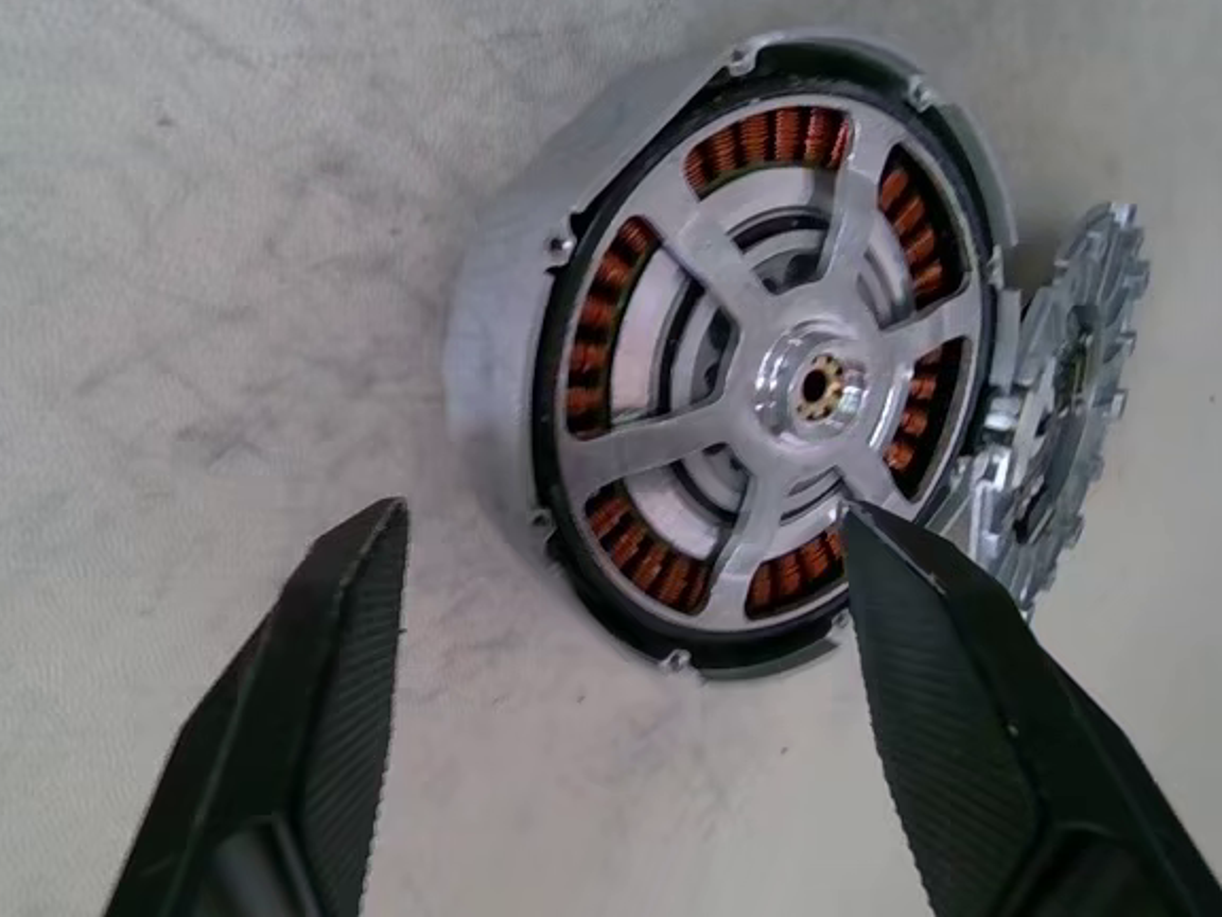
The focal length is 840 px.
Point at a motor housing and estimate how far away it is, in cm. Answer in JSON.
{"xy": [499, 347], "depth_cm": 10.8}
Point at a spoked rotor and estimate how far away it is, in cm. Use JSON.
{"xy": [798, 385], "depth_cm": 12.0}
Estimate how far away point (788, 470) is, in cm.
12.4
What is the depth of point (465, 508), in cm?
12.4
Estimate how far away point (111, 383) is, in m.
0.10
